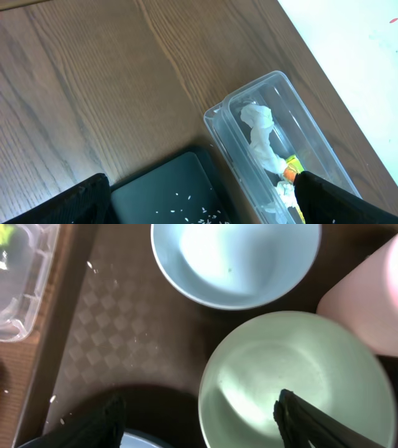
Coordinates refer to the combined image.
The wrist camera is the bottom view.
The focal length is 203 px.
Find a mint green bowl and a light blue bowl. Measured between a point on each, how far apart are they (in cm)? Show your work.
Mint green bowl: pixel (292, 367), depth ~ 16.9 cm
Light blue bowl: pixel (236, 261), depth ~ 18.5 cm
Difference across the image ~ 10.4 cm
Depth difference = 18.5 - 16.9 = 1.6 cm
Total distance = sqrt(difference across the image**2 + depth difference**2) = sqrt(10.4**2 + 1.6**2) = 10.5 cm
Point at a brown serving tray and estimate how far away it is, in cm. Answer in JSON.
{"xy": [118, 336], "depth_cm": 18.7}
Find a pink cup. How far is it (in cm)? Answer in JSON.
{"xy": [364, 298], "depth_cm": 11.4}
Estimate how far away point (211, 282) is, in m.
0.18
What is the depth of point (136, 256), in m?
0.20
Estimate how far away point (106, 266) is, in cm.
19.7
